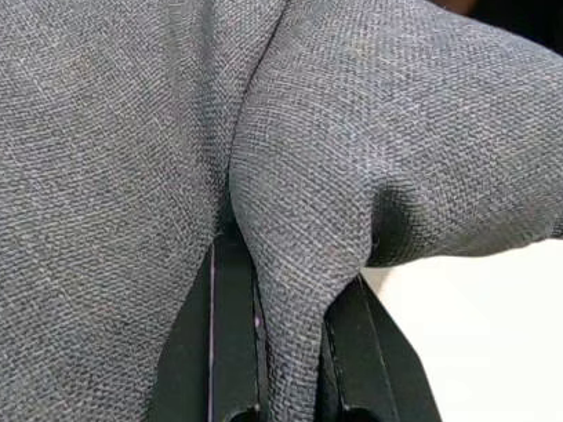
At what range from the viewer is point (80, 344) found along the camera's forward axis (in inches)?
3.16

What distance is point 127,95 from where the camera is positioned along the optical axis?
10.3 centimetres

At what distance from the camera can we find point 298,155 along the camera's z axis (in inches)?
3.29

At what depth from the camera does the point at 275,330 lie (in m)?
0.075

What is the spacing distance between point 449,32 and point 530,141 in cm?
2.5

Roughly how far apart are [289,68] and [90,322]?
55 mm

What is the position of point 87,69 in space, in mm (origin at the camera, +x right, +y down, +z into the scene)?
(-36, -26, 99)

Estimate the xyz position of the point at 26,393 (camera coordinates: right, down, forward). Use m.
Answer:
(-0.035, 0.025, 0.075)

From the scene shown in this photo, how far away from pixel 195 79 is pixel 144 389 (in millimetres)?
60

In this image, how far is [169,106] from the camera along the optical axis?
0.356 ft

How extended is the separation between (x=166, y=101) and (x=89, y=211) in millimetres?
32

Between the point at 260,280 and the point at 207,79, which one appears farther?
the point at 207,79

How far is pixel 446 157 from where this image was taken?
8.4cm

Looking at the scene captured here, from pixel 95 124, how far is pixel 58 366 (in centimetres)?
4.1

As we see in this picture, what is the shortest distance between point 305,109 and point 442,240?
29 millimetres

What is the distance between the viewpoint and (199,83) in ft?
0.366

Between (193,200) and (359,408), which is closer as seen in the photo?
(359,408)

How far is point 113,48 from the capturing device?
0.345ft

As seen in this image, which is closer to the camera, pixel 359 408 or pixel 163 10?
pixel 359 408

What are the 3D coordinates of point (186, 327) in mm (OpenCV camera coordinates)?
(-12, 15, 74)

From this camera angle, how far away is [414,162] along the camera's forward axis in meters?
0.082
